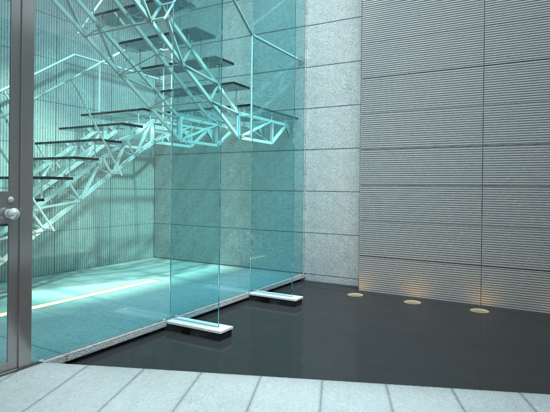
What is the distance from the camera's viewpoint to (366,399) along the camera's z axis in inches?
74.1

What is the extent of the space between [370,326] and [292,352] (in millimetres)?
733

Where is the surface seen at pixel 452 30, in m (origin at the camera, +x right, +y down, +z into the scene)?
(1.42, -1.27, 3.81)

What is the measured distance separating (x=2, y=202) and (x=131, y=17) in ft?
4.16

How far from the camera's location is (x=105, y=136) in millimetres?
2561

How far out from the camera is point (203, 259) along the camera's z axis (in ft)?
9.47

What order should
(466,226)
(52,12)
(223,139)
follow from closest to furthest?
(52,12), (223,139), (466,226)

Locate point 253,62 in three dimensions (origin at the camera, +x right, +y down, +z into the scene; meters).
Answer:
(-0.17, -1.02, 3.83)

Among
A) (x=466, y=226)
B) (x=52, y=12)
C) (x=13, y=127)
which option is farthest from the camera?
(x=466, y=226)

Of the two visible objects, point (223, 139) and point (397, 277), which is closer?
point (223, 139)

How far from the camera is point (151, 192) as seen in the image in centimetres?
286

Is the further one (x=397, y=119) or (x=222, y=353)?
(x=397, y=119)

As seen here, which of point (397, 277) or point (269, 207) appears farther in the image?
point (397, 277)

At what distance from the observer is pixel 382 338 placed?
9.36 feet

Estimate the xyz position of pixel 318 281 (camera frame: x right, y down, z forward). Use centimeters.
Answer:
(42, 88, 458)

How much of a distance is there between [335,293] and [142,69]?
242 centimetres

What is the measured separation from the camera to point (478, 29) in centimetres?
372

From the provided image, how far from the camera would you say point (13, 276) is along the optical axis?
2.13 m

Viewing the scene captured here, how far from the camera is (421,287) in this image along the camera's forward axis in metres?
3.91

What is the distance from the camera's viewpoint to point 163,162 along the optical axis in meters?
2.95

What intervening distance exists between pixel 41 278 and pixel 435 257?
289 centimetres

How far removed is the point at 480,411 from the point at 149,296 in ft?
6.15

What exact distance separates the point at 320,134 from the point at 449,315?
2023 mm
